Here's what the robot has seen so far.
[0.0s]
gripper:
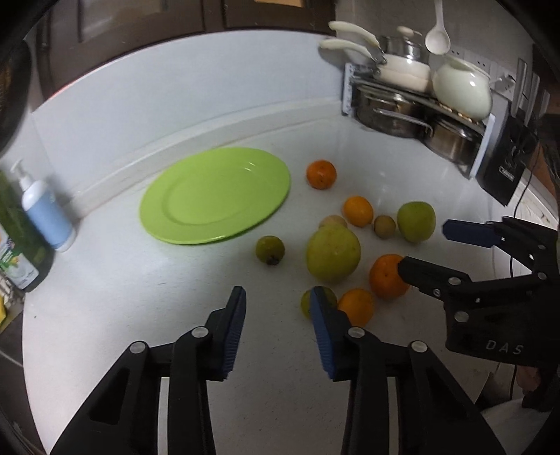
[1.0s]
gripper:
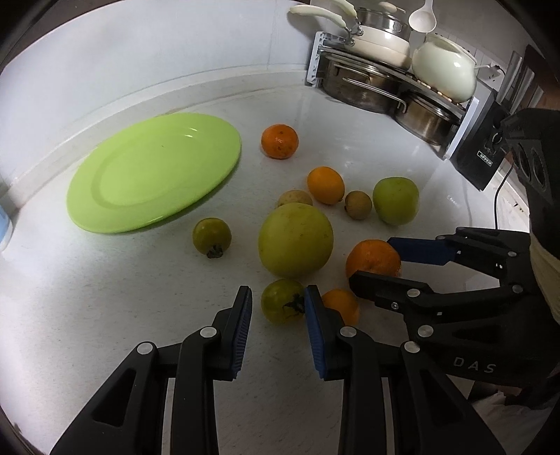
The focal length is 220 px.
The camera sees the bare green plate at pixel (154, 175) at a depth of 19.7 cm.
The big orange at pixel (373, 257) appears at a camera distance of 13.2 cm.
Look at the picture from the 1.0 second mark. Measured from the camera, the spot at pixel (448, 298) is 7.3 cm away.
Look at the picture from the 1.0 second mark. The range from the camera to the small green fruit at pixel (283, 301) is 11.8 cm.
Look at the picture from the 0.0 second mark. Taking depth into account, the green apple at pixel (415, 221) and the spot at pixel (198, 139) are 39.2 cm apart.
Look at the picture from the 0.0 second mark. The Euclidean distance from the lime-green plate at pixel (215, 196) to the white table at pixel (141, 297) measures 16.6 cm.
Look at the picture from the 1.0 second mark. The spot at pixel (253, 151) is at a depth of 24.3 cm.
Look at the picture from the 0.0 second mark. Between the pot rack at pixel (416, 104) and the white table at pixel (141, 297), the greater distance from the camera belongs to the pot rack.
